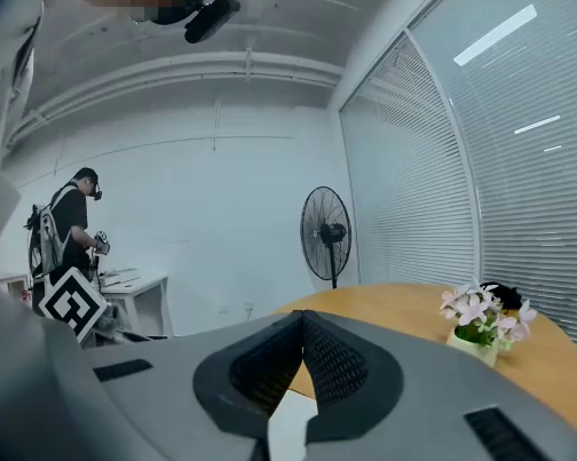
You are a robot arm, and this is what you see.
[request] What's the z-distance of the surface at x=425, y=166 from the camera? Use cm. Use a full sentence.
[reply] The z-distance from the camera to the surface at x=425, y=166 is 79.7 cm.
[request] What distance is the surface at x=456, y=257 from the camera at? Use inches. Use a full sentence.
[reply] The surface at x=456, y=257 is at a depth of 25.9 in.
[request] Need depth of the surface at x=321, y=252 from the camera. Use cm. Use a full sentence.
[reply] The estimated depth of the surface at x=321, y=252 from the camera is 148.1 cm.
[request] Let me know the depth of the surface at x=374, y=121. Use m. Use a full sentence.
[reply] In camera coordinates, the surface at x=374, y=121 has a depth of 1.146 m.
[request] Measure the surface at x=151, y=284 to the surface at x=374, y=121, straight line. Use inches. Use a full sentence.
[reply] A string stretched from the surface at x=151, y=284 to the surface at x=374, y=121 would measure 90.1 in.
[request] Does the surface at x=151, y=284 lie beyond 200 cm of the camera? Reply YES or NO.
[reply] NO
